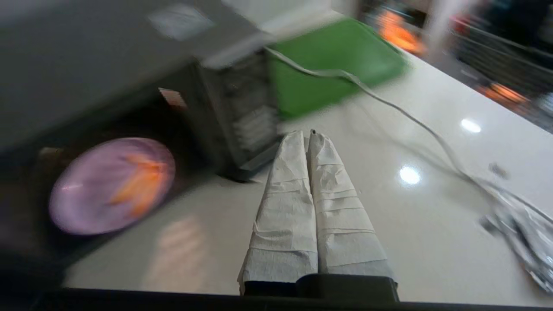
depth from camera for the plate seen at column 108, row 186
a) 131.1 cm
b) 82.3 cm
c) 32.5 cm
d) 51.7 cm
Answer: d
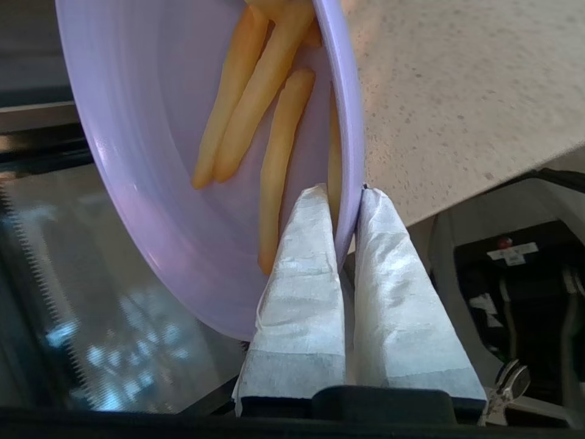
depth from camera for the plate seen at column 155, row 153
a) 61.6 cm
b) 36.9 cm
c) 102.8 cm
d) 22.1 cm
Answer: d
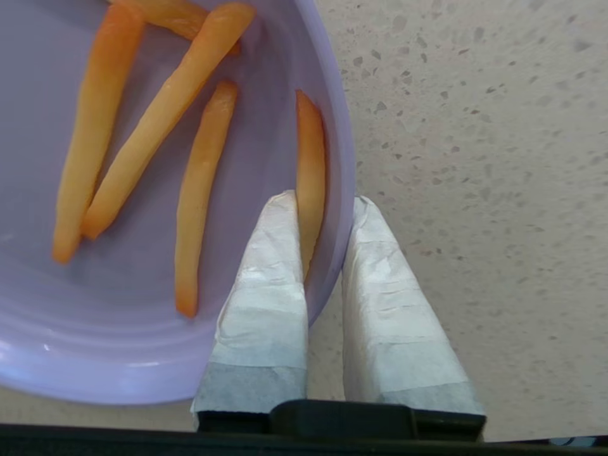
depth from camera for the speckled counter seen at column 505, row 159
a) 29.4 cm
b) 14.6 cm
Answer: b
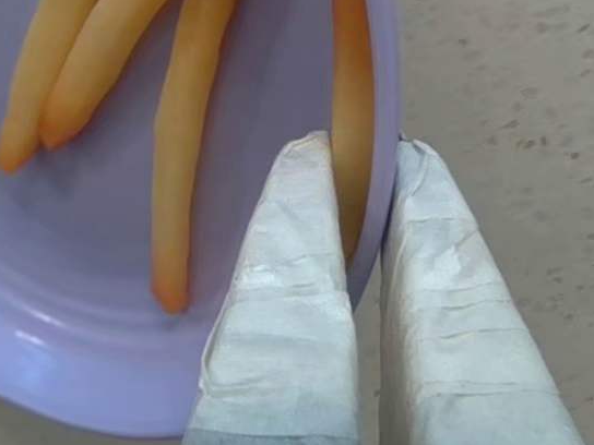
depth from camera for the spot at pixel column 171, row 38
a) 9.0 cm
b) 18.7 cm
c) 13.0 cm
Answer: b
